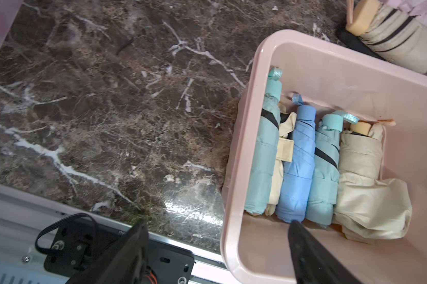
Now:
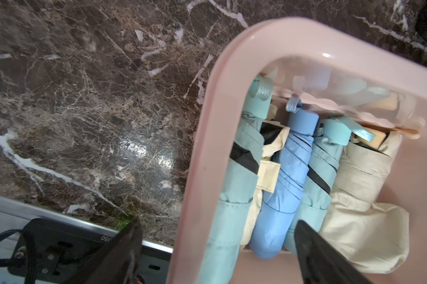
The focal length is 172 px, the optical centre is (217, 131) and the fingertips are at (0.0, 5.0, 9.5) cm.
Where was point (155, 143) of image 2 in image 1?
[159, 144]
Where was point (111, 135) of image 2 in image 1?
[127, 142]
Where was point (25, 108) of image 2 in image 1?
[71, 129]
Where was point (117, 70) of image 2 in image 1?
[130, 97]
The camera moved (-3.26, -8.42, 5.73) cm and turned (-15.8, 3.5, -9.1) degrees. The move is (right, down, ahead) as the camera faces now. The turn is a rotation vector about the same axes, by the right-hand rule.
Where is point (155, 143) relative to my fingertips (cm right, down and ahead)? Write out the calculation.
In image 1: (159, 144)
Lens distortion: small
Corrected for the turn = (159, 144) rotated by (15.8, -3.5, 9.1) degrees = (148, 85)
Shift in y = 85 - 143 = -58 px
Pixels from centre = 85 - 131 = -46 px
Depth = (focal length × move down - pixels from centre × move ahead) / shift = (172 × (-8.42) - (-46) × 5.73) / (-58) = (-1448.24 - (-263.58)) / (-58) = -1184.66 / (-58) = 20.4 cm
Right of the camera ≈ -7.3 cm
Down from the camera ≈ 1.3 cm
From the fingertips = (right, down, depth) - fingertips = (-7.3, 1.3, 20.4) - (0.0, 5.0, 9.5) = (-7.3, -3.7, 10.9) cm
Between the fingers? no
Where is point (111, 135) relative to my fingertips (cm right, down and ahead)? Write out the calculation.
In image 1: (127, 142)
Lens distortion: small
Corrected for the turn = (127, 142) rotated by (15.8, -3.5, 9.1) degrees = (113, 77)
Shift in y = 77 - 135 = -58 px
Pixels from centre = 77 - 131 = -54 px
Depth = (focal length × move down - pixels from centre × move ahead) / shift = (172 × (-8.42) - (-54) × 5.73) / (-58) = (-1448.24 - (-309.42)) / (-58) = -1138.82 / (-58) = 19.6 cm
Right of the camera = (x - centre x) × depth / focal length = (111 - 217) × 19.6 / 172 = -12.1 cm
Down from the camera = (y - centre y) × depth / focal length = (135 - 131) × 19.6 / 172 = 0.5 cm
From the fingertips = (right, down, depth) - fingertips = (-12.1, 0.5, 19.6) - (0.0, 5.0, 9.5) = (-12.1, -4.5, 10.1) cm
Between the fingers? no
